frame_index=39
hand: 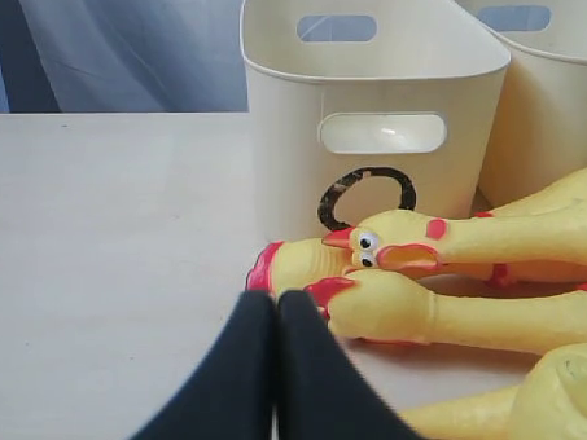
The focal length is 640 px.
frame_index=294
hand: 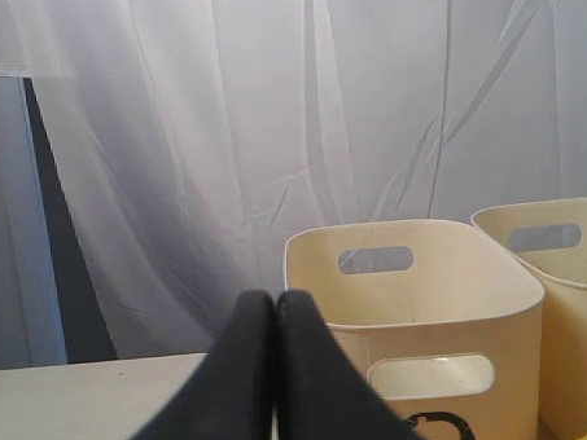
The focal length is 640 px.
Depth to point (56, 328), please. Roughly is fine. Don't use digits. One hundred nine centimetres.
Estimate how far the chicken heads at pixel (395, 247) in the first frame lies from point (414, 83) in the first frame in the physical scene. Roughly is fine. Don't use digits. Ten centimetres.
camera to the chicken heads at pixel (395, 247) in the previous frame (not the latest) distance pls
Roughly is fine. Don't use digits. Thirty-six centimetres.
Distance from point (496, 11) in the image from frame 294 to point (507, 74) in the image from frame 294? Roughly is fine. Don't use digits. Eight centimetres.
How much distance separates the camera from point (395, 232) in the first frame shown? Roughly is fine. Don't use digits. Thirty-seven centimetres.
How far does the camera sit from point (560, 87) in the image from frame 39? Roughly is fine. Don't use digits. Forty-four centimetres.
